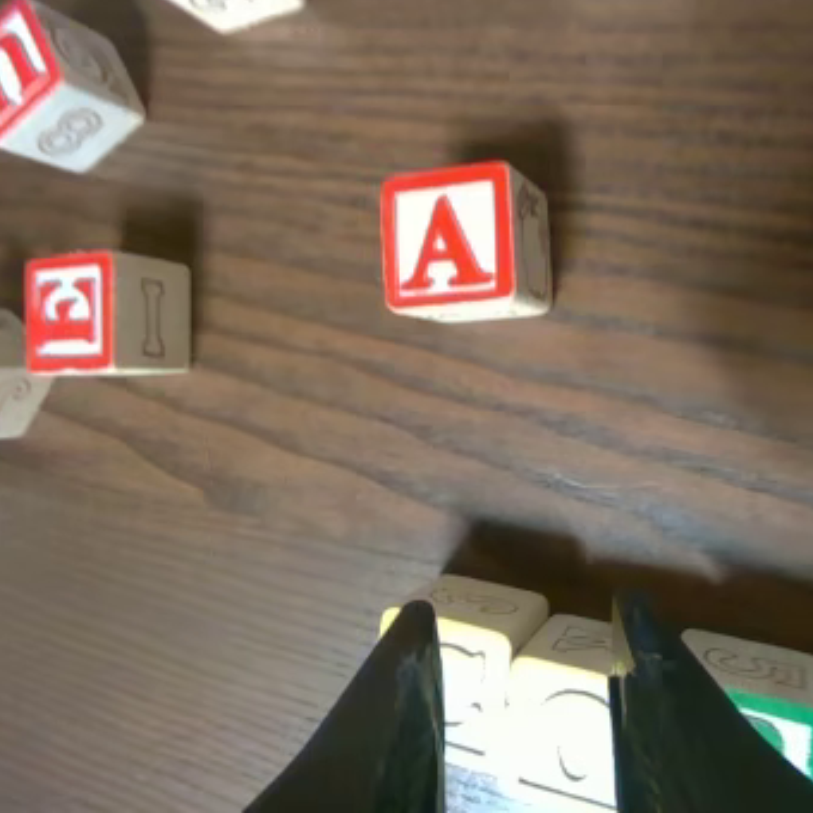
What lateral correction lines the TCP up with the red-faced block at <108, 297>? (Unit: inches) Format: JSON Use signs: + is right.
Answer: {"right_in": -3.9}
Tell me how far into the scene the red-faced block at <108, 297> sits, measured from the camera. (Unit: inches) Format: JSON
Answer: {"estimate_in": 7.6}
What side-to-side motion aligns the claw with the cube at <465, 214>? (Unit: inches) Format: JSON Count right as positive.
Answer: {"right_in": -0.3}
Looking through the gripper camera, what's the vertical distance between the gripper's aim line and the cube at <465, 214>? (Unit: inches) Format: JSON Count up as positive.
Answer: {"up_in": 1.4}
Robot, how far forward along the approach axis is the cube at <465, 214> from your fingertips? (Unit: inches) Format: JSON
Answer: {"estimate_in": 3.5}
